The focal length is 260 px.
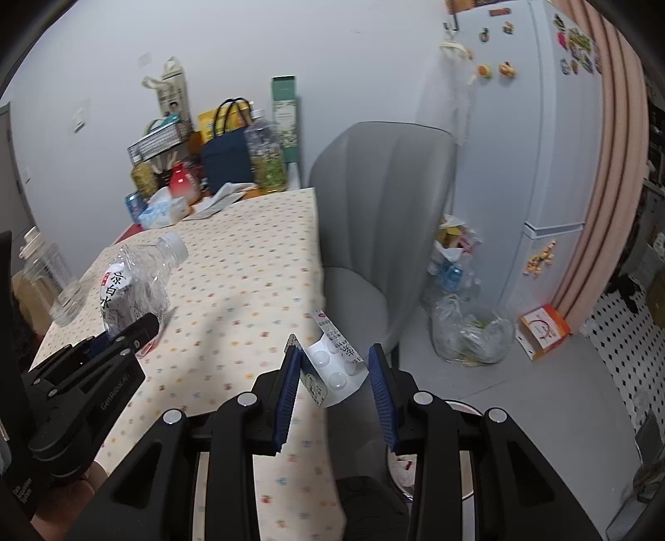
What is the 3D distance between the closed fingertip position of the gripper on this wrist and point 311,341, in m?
0.15

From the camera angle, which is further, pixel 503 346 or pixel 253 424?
pixel 503 346

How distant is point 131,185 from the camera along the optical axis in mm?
861

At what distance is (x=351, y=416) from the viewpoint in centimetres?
87.8

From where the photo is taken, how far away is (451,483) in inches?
1.60

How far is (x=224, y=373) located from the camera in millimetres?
242

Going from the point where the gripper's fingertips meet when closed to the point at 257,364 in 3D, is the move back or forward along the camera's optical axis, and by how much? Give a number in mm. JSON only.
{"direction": "forward", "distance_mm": 119}

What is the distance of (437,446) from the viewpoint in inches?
2.10

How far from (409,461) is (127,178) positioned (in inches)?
61.46

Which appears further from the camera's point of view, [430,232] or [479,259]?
[479,259]

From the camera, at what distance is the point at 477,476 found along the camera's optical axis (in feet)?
0.16

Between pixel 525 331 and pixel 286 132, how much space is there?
53.04 inches

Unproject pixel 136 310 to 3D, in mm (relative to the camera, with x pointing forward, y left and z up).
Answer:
(150, 147, -19)

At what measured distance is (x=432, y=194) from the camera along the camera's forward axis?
439mm

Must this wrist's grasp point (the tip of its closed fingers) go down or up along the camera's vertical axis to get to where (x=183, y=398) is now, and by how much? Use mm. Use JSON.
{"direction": "down", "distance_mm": 83}

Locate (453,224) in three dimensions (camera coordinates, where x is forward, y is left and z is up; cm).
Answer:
(108.5, -57.2, 28.9)

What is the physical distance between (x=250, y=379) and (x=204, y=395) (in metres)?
0.06

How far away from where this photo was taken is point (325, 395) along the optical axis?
0.12m

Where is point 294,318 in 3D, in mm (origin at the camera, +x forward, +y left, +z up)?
(292, 44, -39)

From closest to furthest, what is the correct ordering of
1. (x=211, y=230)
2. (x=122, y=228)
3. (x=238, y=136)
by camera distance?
1. (x=211, y=230)
2. (x=238, y=136)
3. (x=122, y=228)

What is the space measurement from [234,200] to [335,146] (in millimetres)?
338

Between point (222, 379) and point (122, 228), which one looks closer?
point (222, 379)

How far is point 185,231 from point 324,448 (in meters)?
0.55

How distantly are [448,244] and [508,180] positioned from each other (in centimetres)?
43.8

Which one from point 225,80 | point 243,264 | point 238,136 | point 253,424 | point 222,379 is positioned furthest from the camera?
point 225,80

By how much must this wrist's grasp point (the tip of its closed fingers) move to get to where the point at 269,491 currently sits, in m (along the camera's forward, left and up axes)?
(0.021, 0.051, -0.127)

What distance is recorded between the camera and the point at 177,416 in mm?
61
